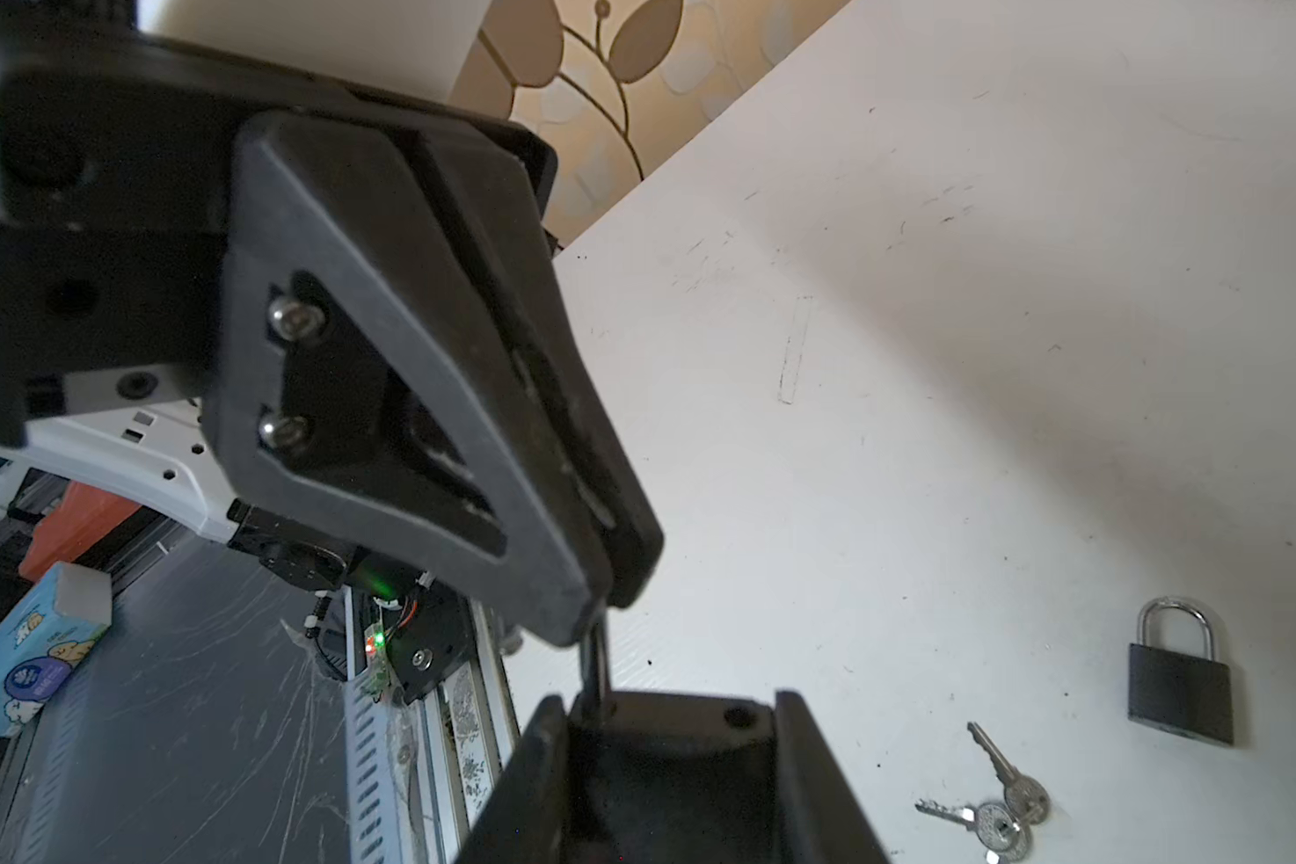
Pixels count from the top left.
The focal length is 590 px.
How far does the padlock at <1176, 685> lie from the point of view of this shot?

0.237 metres or so.

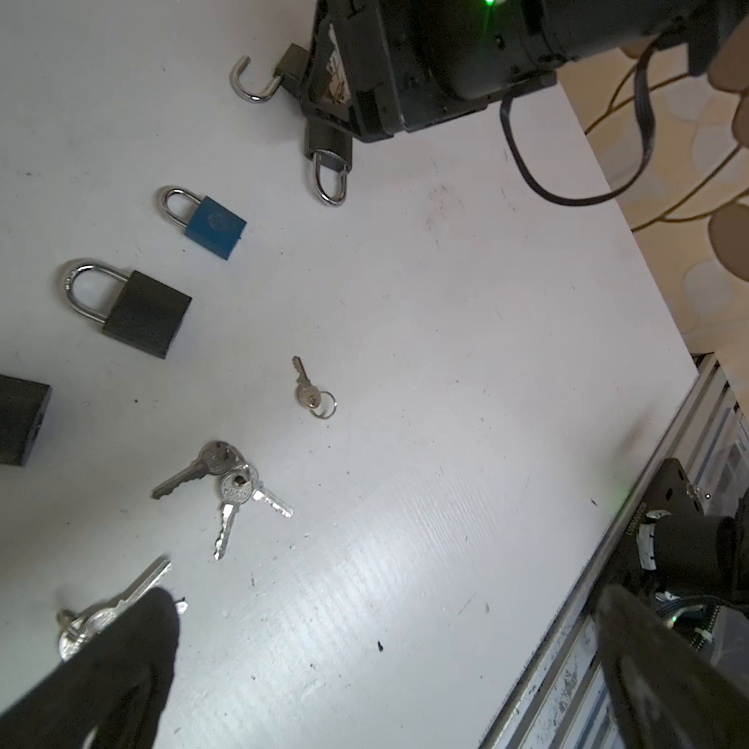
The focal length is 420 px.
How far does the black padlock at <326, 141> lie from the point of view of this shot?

0.278 metres or so.

